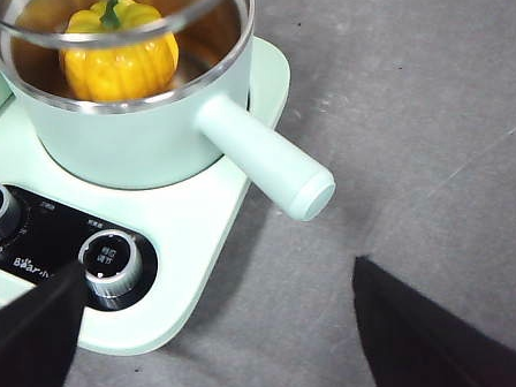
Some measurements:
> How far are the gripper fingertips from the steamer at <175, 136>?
I estimate 7.1 inches.
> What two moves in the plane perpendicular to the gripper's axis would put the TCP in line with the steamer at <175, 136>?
Move the gripper 1.0 inches to the left and 1.1 inches down.
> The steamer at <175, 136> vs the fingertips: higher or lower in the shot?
In the shot, the steamer at <175, 136> appears higher than the fingertips.
